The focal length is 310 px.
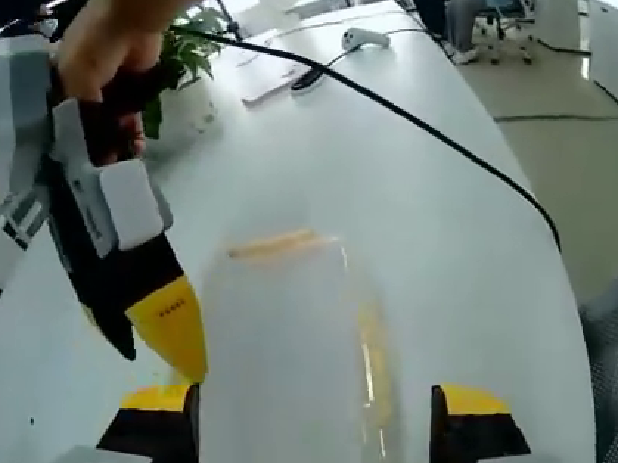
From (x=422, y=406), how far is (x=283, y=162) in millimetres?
329

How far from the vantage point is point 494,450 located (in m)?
0.059

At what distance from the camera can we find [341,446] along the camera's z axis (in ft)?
0.538

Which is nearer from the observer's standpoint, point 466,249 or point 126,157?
point 126,157

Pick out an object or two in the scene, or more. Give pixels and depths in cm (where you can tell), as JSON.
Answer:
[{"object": "clear rectangular plastic food container", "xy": [294, 394]}, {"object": "white table", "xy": [471, 216], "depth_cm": 24.9}, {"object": "black cable", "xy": [410, 120]}]

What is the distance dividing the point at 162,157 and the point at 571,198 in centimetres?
156.0

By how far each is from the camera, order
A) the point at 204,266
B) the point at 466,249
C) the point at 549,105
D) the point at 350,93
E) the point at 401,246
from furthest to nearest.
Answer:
the point at 549,105, the point at 350,93, the point at 204,266, the point at 401,246, the point at 466,249

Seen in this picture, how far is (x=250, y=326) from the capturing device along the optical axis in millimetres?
251

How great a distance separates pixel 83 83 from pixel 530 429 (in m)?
0.311

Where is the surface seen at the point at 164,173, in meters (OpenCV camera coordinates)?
(-0.272, -0.111, 0.538)

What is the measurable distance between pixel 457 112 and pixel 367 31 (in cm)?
43.7

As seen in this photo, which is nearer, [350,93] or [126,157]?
[126,157]

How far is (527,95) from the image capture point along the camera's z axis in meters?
1.622

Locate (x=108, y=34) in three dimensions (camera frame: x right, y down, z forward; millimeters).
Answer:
(-105, -103, 112)

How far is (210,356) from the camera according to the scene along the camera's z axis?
24.3 cm

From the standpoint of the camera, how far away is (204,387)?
0.735ft

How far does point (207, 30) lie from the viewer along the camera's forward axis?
0.469m

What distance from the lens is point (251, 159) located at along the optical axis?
441 mm
